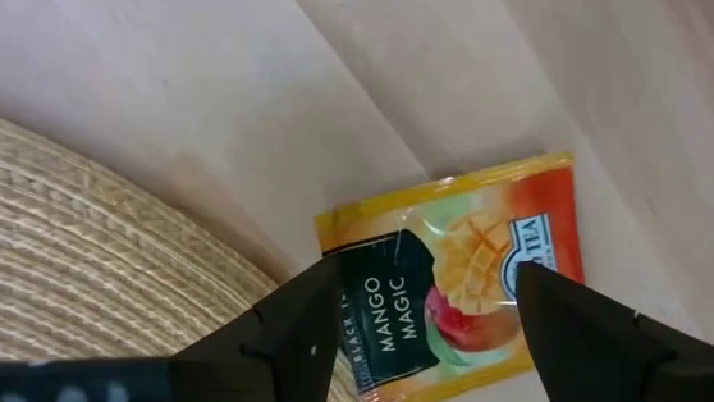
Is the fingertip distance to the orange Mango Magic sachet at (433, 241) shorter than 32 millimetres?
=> Yes.
